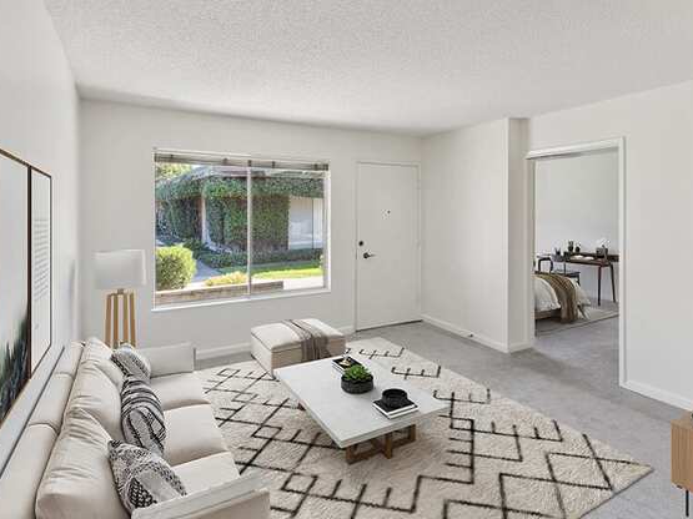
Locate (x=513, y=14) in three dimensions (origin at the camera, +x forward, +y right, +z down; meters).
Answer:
(2.17, 0.86, -1.26)

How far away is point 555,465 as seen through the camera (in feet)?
7.71

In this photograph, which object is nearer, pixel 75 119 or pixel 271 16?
pixel 271 16

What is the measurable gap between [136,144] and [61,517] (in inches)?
141

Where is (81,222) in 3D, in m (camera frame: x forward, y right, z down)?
(3.81, -2.32, -0.32)

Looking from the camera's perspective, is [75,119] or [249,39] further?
[75,119]

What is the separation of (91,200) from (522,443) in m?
3.96

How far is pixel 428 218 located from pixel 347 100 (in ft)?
7.53

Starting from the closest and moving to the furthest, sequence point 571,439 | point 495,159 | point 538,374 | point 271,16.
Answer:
1. point 271,16
2. point 571,439
3. point 538,374
4. point 495,159

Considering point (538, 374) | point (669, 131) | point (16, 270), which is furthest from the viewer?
point (538, 374)

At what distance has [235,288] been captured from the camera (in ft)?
15.4

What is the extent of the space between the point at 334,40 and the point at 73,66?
6.15ft

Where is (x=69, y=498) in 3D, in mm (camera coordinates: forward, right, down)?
(1146, -730, 631)

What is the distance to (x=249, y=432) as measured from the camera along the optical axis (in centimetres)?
282

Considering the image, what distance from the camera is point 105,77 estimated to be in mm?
3211

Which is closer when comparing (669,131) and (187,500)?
(187,500)

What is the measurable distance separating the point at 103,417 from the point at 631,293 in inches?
150

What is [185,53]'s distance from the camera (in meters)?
2.72

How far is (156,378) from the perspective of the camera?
2796mm

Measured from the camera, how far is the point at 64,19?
7.59 ft

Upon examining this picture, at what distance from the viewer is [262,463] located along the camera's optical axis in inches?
96.9

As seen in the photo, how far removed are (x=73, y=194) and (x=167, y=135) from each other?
1180 millimetres

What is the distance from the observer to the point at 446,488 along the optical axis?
7.19 ft
